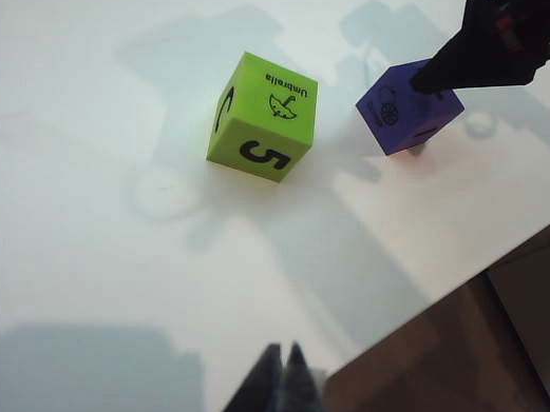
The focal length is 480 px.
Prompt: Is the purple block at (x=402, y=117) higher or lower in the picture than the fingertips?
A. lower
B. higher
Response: B

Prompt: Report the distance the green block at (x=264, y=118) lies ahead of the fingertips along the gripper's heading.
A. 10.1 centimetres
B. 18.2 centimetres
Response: B

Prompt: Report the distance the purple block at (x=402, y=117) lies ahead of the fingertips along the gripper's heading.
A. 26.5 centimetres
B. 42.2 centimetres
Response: A

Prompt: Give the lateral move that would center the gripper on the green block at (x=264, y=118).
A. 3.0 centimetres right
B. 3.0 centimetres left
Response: B

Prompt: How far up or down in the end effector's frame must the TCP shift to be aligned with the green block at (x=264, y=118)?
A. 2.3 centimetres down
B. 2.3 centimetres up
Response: A

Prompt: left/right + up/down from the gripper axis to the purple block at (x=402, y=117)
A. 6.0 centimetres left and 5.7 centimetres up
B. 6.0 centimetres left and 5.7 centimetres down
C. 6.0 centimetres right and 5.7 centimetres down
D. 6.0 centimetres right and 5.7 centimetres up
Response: C

